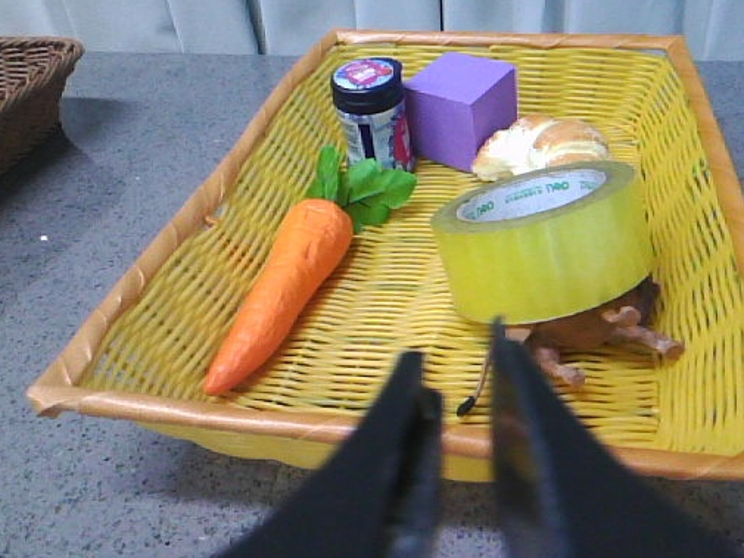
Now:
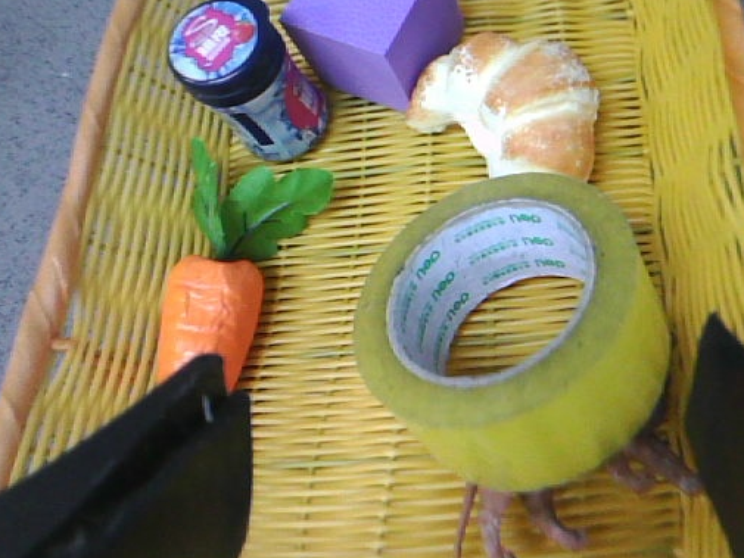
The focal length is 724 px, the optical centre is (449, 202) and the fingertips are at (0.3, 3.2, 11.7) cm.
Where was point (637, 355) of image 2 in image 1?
[628, 222]
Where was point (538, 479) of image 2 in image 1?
[553, 301]
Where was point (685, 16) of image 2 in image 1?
[673, 123]
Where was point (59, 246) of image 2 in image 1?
[225, 169]
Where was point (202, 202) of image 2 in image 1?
[321, 179]
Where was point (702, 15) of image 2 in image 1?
[684, 115]
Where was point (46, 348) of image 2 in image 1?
[201, 217]
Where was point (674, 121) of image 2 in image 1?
[663, 180]
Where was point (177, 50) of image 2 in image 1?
[339, 76]
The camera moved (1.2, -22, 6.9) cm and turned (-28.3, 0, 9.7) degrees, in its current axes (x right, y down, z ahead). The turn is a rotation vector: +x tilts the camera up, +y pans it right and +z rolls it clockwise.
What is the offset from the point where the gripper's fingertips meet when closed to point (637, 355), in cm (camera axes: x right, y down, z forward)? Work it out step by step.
Same point in image 1: (628, 222)
Lens distortion: small
Without the rotation = (628, 222) rotated by (28.3, 0, -9.7) degrees = (619, -198)
Shift in y = -198 - 355 = -553 px
Pixels from centre = -198 - 202 = -400 px
Depth = (focal length * move down - pixels from centre * move ahead) / shift = (724 * (-22) - (-400) * 6.9) / (-553) = (-15928 - (-2760)) / (-553) = -13168 / (-553) = 23.8 cm
Right of the camera = (x - centre x) * depth / focal length = (637 - 449) * 23.8 / 724 = 6.2 cm
Down from the camera = (y - centre y) * depth / focal length = (355 - 202) * 23.8 / 724 = 5.0 cm
From the fingertips = (right, down, depth) - fingertips = (6.2, 5.0, 23.8) - (0.3, 3.2, 11.7) = (5.9, 1.8, 12.1) cm
Between the fingers? no
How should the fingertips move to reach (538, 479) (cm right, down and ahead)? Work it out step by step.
Same point in image 1: (553, 301)
Lens distortion: small
Without the rotation = (553, 301) rotated by (28.3, 0, -9.7) degrees = (544, -88)
Shift in y = -88 - 479 = -567 px
Pixels from centre = -88 - 202 = -290 px
Depth = (focal length * move down - pixels from centre * move ahead) / shift = (724 * (-22) - (-290) * 6.9) / (-567) = (-15928 - (-2001)) / (-567) = -13927 / (-567) = 24.6 cm
Right of the camera = (x - centre x) * depth / focal length = (538 - 449) * 24.6 / 724 = 3.0 cm
Down from the camera = (y - centre y) * depth / focal length = (479 - 202) * 24.6 / 724 = 9.4 cm
From the fingertips = (right, down, depth) - fingertips = (3.0, 9.4, 24.6) - (0.3, 3.2, 11.7) = (2.7, 6.2, 12.9) cm
Between the fingers? no
